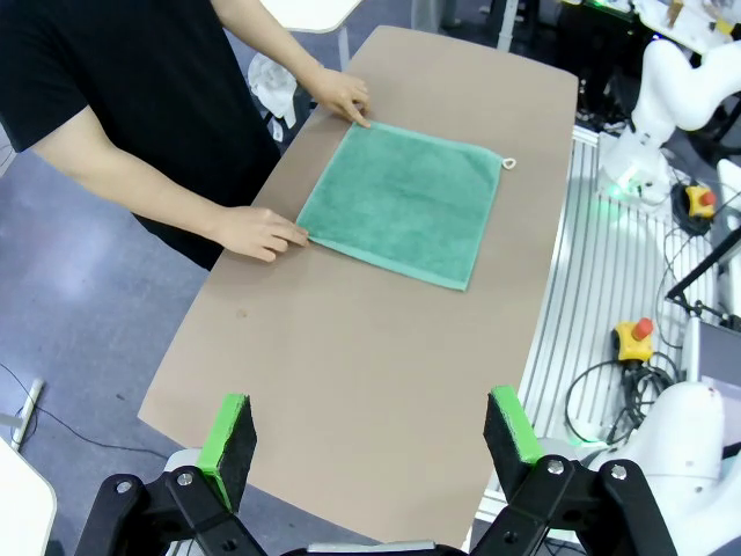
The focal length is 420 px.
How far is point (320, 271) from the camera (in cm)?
75.9
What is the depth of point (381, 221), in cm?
79.5
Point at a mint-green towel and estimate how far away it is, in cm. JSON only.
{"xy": [400, 202], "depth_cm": 81.3}
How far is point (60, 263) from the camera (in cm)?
186.9
